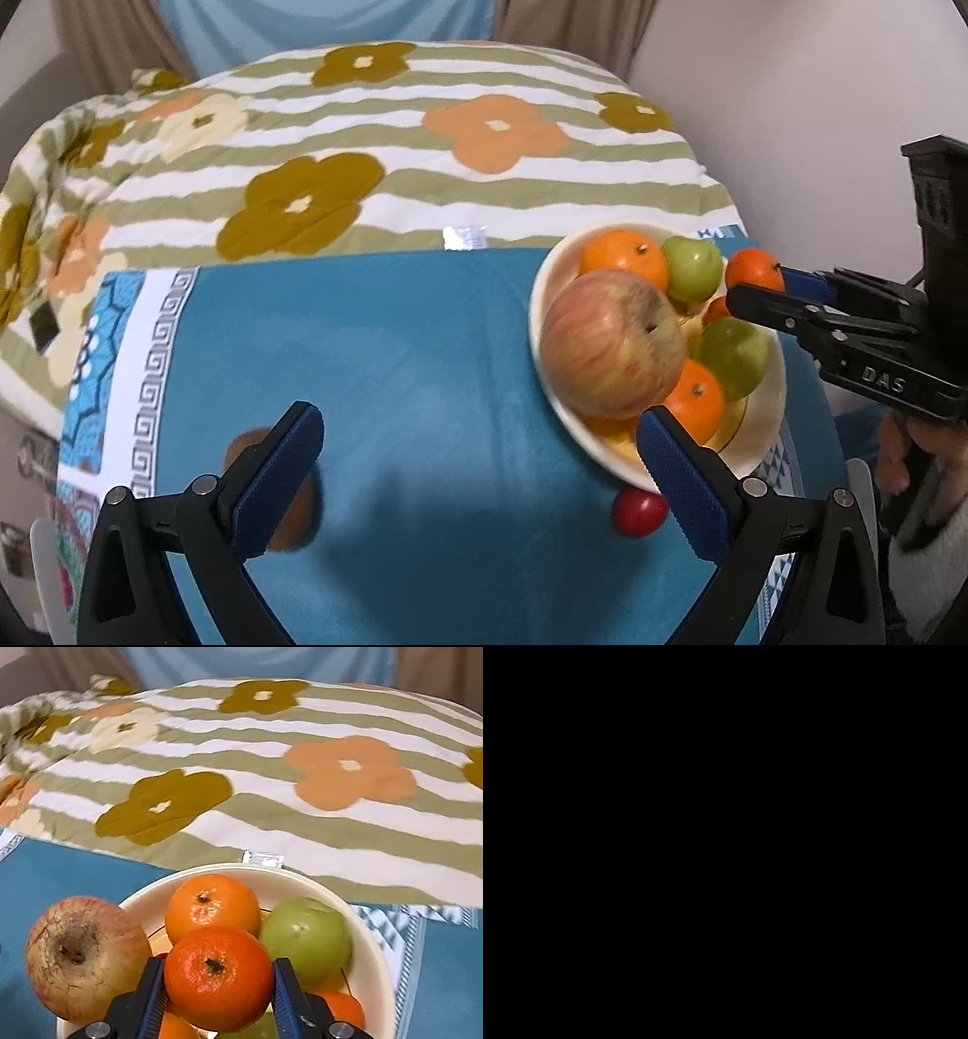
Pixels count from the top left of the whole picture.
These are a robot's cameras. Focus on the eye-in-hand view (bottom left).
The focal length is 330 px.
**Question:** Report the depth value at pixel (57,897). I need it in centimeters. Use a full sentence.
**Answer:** Seen from the camera, pixel (57,897) lies at a depth of 28.4 cm.

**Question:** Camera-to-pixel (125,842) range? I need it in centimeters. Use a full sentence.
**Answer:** Pixel (125,842) is at a depth of 60.2 cm.

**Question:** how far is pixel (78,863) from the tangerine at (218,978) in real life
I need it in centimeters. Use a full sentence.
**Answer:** The Euclidean distance from the tangerine at (218,978) to pixel (78,863) measures 27.4 cm.

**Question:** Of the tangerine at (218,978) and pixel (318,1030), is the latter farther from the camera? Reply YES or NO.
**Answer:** NO

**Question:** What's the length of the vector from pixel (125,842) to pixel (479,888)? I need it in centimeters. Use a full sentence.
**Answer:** The real-world distance between pixel (125,842) and pixel (479,888) is approximately 62.1 cm.

